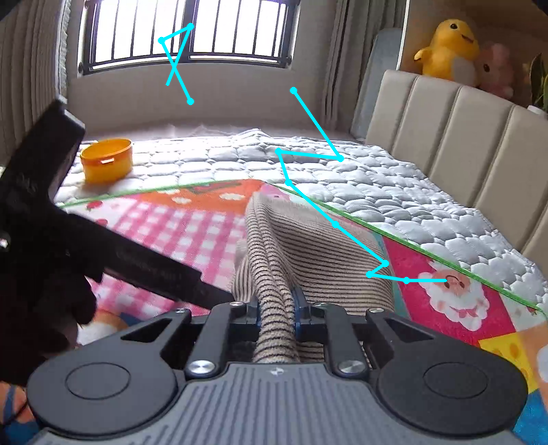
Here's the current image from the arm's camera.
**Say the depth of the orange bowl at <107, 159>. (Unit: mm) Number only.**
391

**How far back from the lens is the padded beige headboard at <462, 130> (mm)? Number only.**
530

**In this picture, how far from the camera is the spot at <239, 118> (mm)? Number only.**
1455

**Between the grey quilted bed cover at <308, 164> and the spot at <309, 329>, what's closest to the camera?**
spot at <309, 329>

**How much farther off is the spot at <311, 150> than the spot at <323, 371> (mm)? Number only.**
589

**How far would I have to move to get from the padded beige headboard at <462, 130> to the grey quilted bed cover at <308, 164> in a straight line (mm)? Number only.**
462

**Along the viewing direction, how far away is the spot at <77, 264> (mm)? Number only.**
116

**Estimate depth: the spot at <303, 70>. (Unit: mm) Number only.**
1404

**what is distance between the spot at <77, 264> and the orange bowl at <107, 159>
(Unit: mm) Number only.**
376

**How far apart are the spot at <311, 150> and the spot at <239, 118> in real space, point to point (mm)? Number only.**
996

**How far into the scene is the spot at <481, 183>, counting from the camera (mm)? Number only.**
499

